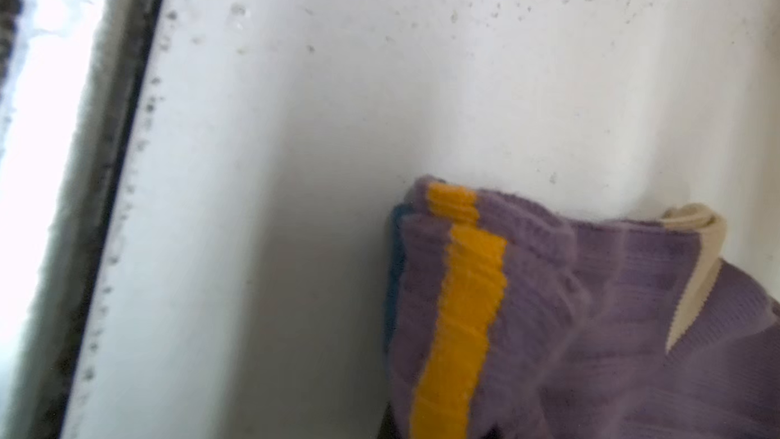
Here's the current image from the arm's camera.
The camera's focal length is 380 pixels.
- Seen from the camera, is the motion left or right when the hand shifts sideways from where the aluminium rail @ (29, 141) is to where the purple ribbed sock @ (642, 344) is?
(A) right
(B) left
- A
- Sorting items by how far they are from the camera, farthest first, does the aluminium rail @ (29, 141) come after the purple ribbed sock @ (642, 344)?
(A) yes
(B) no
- A
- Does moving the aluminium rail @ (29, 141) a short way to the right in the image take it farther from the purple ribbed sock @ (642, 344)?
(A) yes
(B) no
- B
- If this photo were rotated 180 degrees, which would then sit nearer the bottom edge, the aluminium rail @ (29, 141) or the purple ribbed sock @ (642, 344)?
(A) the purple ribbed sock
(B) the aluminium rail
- B
